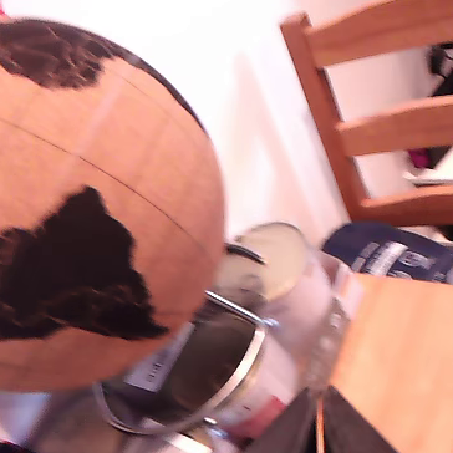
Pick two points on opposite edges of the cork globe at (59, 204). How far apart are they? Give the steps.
Physical span ≈ 23.7 cm
Edge pixels: (58, 390), (60, 23)
Apparent span = √((60 - 58)² + (390 - 23)²) = 367 px
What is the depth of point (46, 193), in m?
0.309
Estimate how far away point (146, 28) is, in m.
0.669
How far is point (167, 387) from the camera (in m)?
0.532
